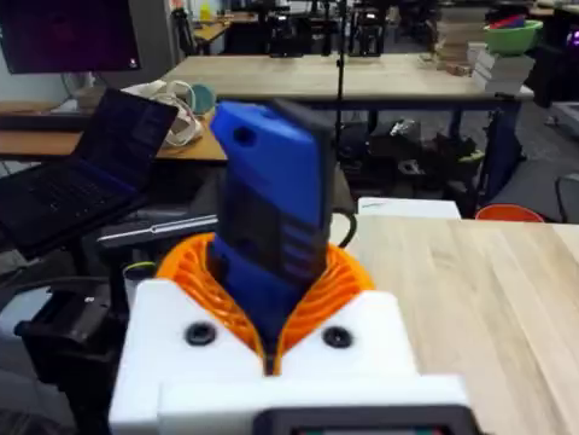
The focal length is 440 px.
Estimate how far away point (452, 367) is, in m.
0.542
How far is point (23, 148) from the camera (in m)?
1.556
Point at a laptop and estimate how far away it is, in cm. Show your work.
Pixel: (62, 198)
Edges: (8, 235), (175, 108)
Apparent span = sqrt((175 - 8)^2 + (235 - 108)^2) = 210 px
True span: about 41.0 cm
Depth = focal length * true span / apparent span = 440 * 41.0 / 210 = 85.9 cm
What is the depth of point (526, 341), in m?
0.576
